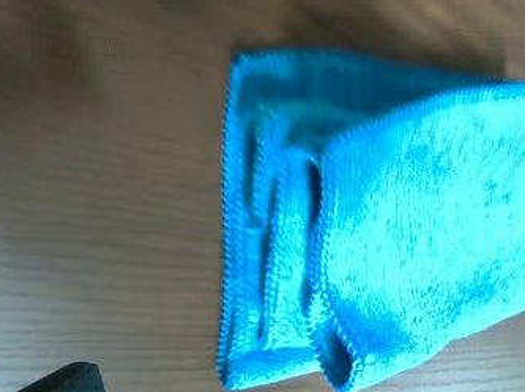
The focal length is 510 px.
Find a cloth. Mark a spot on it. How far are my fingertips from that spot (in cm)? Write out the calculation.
Where the fingertips would meet: at (329, 391), depth ≈ 9.5 cm
Cloth: at (382, 238), depth ≈ 18.1 cm
Forward = object depth − fingertip depth = 18.1 − 9.5 = 8.6 cm
Right of the fingertips ≈ 1.8 cm
Down from the fingertips ≈ -2.4 cm
Distance = √(forward² + right² + down²) = √(8.6² + 1.8² + (-2.4)²) = 9.1 cm
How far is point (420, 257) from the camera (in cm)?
19.5
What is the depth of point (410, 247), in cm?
19.1
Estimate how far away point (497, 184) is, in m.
0.217
